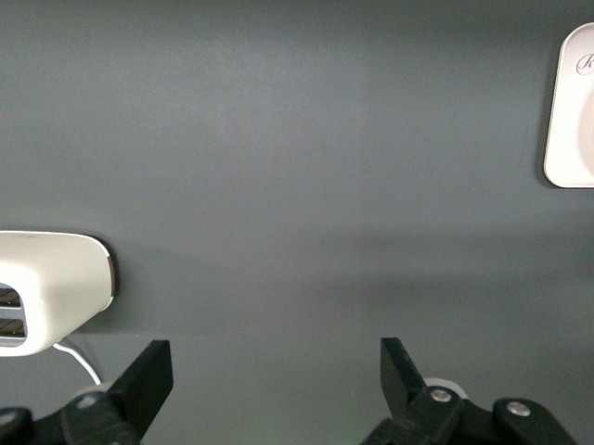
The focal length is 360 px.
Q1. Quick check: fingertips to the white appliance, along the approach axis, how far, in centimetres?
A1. 29.3 cm from the fingertips.

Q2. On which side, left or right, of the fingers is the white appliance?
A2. Pretty sure it's left.

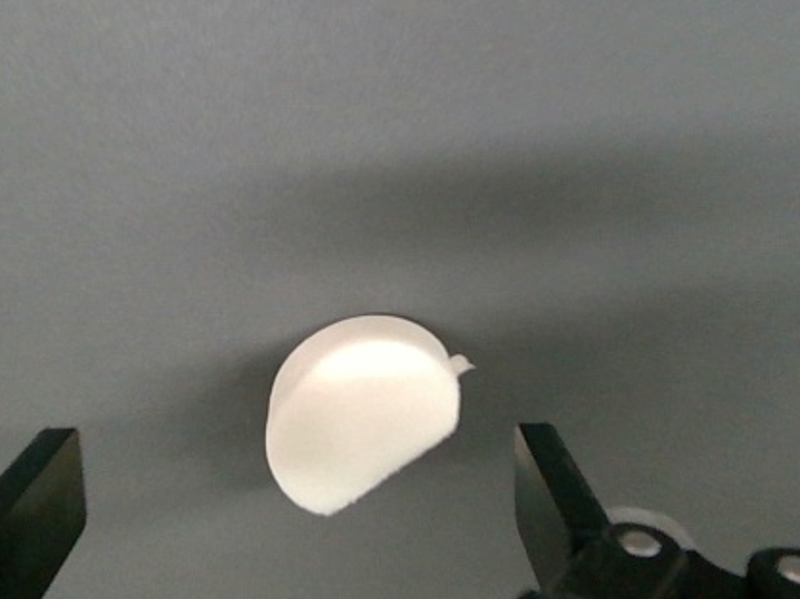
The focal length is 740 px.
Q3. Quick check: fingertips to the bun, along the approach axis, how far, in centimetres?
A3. 6.8 cm from the fingertips.

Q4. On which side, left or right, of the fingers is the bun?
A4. Pretty sure it's right.

